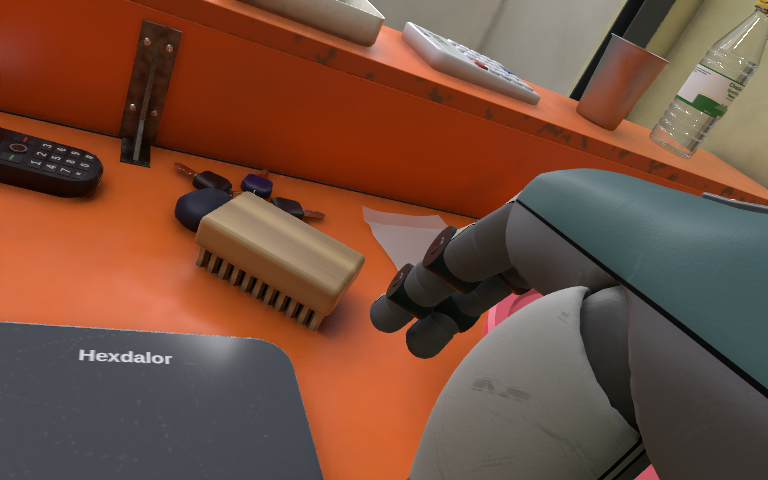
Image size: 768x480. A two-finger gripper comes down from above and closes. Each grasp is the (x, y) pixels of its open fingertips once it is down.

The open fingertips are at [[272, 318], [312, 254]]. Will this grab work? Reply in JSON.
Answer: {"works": true}

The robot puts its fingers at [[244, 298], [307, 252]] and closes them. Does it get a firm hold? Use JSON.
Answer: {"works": true}

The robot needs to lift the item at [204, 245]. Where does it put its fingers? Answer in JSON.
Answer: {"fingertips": [[243, 297], [353, 283]]}

